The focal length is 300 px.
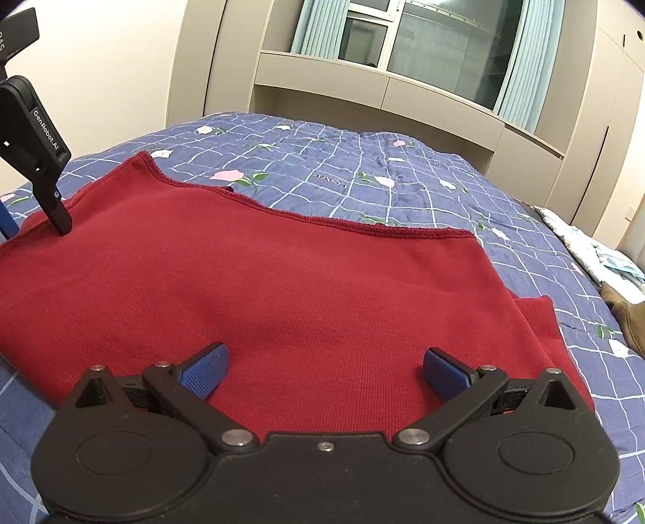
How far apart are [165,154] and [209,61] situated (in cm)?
135.2

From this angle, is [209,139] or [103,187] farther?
[209,139]

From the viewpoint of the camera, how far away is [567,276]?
14.42 inches

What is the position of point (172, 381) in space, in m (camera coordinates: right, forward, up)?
(-0.045, 0.077, -0.031)

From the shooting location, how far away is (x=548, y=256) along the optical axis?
1.375 ft

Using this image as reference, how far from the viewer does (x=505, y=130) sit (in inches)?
50.88

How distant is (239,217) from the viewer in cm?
26.2

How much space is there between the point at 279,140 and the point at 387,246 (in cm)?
52.0

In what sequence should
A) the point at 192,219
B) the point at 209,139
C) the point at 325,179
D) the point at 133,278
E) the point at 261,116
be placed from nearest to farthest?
the point at 133,278
the point at 192,219
the point at 325,179
the point at 209,139
the point at 261,116

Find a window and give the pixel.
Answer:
[423, 61]

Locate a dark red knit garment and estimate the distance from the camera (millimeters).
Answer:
(282,282), 195 millimeters

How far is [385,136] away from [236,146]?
62.3 cm

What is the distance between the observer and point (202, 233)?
0.22 metres

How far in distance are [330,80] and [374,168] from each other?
3.387 ft

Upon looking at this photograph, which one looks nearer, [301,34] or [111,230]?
[111,230]

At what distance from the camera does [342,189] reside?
45.5cm

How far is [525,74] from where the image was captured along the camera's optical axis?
1386 millimetres

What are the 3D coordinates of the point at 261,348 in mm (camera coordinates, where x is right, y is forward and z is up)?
(-35, 155, -38)

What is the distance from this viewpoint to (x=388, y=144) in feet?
2.99
